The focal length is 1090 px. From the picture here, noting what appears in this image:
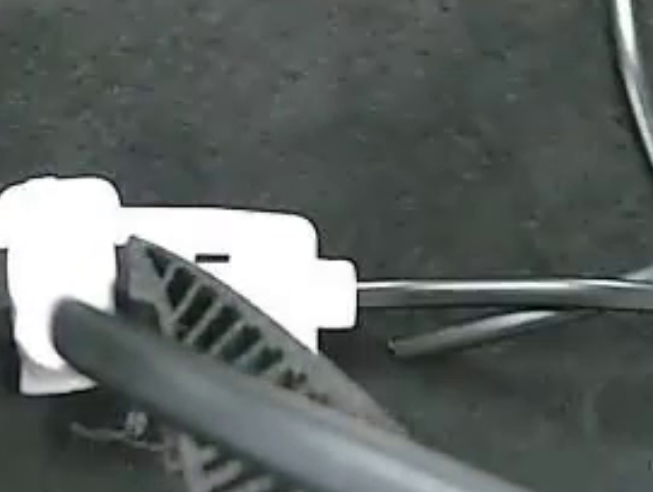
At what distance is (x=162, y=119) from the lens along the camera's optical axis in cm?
22.6

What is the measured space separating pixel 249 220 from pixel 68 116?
2.05 inches

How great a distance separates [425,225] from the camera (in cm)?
22.2

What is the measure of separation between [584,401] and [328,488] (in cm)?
12.9

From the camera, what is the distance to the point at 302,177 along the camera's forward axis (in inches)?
8.81

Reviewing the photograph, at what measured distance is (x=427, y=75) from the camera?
234mm

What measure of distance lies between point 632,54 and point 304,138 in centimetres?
6.9

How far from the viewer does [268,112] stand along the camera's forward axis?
0.228 meters

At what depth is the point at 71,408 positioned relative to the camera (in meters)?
0.204

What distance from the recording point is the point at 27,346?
124mm

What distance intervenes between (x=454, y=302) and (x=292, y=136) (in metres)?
0.046

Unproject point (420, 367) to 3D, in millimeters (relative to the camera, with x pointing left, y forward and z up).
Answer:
(-17, 213, -22)

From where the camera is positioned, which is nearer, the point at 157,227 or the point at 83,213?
the point at 83,213

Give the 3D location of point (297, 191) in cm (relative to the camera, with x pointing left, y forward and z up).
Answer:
(0.6, 22.3, 1.1)

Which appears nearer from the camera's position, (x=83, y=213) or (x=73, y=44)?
(x=83, y=213)

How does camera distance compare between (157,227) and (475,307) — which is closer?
(157,227)

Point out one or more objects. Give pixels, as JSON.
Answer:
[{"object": "white outlet socket", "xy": [215, 268]}]

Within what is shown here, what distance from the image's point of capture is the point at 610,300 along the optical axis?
8.44 inches
